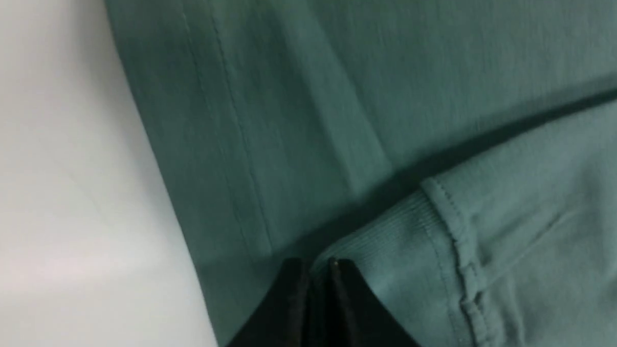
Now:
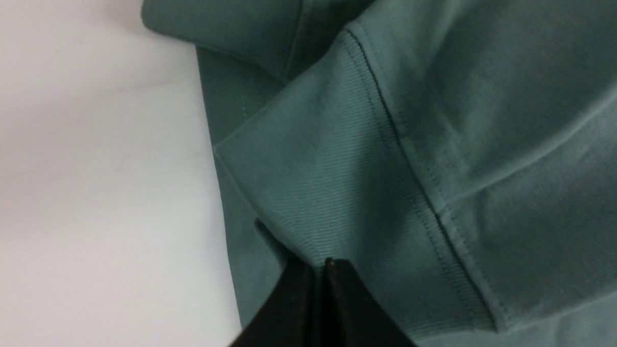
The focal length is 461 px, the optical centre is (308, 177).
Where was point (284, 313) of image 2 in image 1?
on the gripper
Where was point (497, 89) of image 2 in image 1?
out of view
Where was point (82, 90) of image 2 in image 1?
out of view
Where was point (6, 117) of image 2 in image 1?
out of view
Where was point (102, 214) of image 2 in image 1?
out of view
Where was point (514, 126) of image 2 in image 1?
out of view
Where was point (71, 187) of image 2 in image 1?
out of view
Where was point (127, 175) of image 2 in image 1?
out of view
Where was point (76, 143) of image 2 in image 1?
out of view
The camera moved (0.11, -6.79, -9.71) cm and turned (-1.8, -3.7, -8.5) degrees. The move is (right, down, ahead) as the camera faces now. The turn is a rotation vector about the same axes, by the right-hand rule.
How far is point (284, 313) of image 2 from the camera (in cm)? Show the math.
Match in image 1: it moves with the camera, so can't triangulate
Depth by eye ≈ 8.8 cm
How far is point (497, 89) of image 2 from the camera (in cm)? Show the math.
Match in image 1: out of view, so can't triangulate
Depth by eye ≈ 15.9 cm
